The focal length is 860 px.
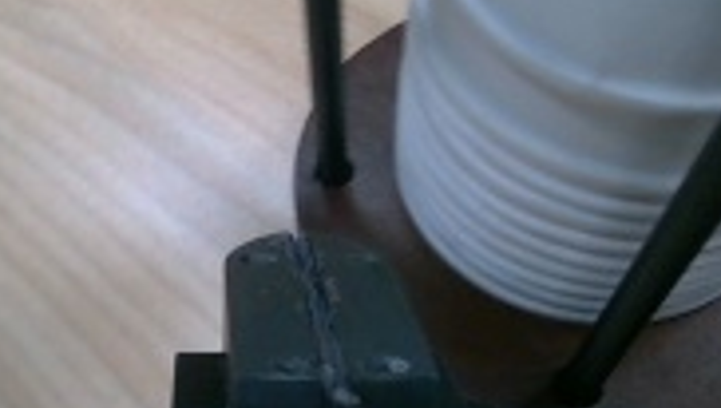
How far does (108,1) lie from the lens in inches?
8.90

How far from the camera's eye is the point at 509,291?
6.43 inches

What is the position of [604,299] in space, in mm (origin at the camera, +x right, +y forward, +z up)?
(41, 155, -17)

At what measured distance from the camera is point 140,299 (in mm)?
178

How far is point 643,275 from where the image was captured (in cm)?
12.2

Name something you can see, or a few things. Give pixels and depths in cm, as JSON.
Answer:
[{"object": "white cups", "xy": [655, 41], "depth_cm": 11.2}]

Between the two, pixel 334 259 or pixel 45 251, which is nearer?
pixel 334 259

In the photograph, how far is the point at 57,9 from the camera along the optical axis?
225 mm

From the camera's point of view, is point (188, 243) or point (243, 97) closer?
point (188, 243)

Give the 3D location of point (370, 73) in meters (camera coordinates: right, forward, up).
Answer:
(0.001, 0.199, 0.029)

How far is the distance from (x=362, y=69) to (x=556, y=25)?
0.085 metres

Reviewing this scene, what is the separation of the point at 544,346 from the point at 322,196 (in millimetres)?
53

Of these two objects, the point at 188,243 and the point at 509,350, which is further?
the point at 188,243

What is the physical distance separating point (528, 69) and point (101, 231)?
0.105m

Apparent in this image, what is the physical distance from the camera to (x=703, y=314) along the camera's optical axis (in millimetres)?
167

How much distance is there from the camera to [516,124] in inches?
5.18

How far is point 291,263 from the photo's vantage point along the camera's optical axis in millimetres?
102

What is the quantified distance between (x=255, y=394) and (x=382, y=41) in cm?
13.9
